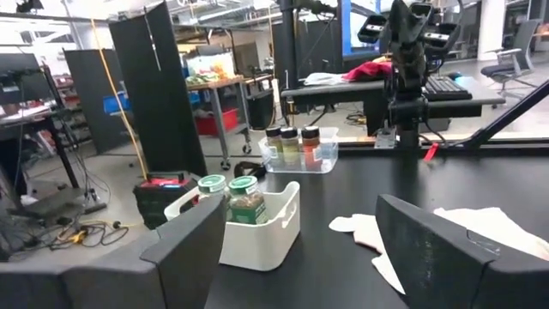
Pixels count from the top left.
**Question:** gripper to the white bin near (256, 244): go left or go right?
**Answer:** left

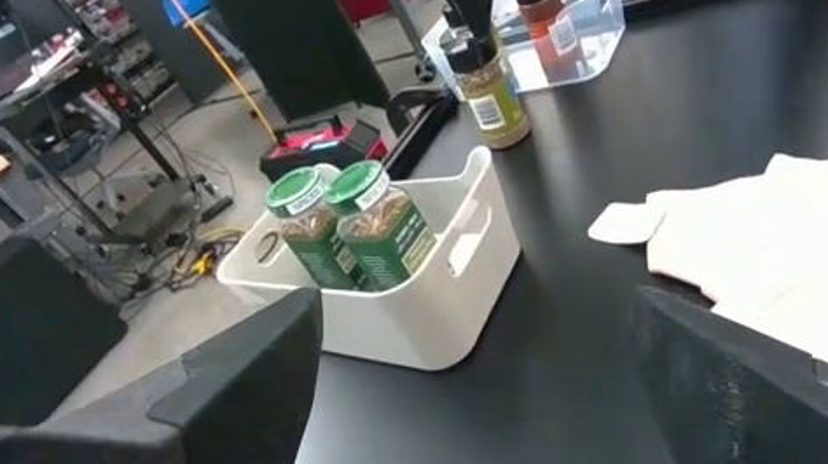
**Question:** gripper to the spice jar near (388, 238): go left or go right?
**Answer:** left

